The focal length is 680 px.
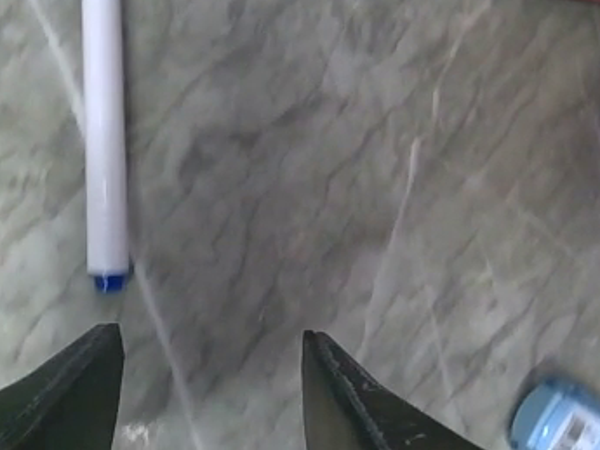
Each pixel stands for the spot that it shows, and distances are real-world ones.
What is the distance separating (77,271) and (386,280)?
0.085 metres

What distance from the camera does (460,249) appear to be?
20.2cm

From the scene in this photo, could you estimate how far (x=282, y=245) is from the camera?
0.606 feet

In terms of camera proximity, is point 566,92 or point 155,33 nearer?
point 155,33

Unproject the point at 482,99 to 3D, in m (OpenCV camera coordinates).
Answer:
(0.051, -0.035, 0.200)

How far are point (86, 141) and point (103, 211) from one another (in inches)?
0.71

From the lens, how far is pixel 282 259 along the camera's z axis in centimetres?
18.5

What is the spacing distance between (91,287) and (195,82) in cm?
5.9

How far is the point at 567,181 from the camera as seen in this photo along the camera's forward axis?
0.211 metres

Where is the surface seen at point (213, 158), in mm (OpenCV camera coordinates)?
(-23, -17, 177)

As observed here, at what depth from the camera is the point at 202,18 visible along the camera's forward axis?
0.568 feet

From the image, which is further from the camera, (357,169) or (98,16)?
(357,169)

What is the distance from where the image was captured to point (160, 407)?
6.99 inches

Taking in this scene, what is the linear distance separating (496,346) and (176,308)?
0.321 feet

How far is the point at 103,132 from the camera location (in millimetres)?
161

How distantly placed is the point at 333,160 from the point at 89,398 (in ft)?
0.325

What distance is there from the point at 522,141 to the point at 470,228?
30mm

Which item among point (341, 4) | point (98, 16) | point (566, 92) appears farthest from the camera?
point (566, 92)

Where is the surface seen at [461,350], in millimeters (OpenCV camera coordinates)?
(48, 37, 205)

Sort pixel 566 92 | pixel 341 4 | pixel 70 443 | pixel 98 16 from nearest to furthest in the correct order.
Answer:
pixel 70 443, pixel 98 16, pixel 341 4, pixel 566 92

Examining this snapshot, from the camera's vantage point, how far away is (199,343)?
0.588ft

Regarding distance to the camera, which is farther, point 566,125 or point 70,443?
point 566,125

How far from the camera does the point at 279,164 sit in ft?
0.598
